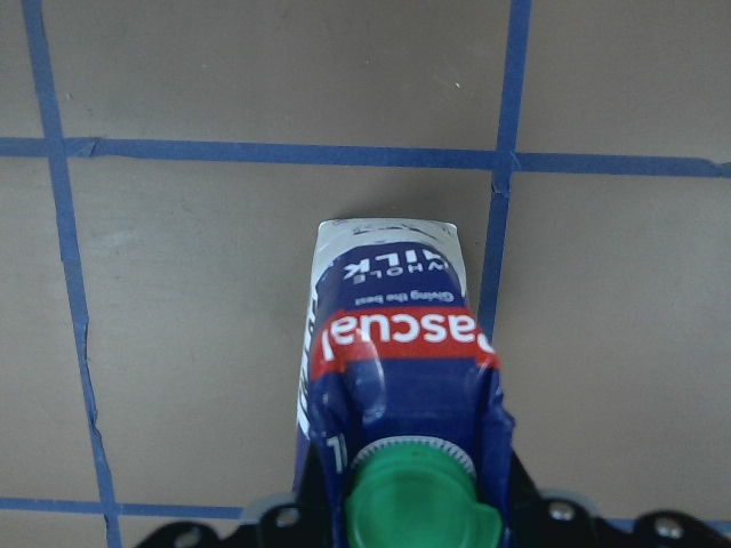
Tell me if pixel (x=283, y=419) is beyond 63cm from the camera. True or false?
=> False.
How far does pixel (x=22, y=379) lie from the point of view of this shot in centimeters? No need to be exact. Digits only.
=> 33
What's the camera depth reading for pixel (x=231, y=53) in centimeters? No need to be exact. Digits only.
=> 26
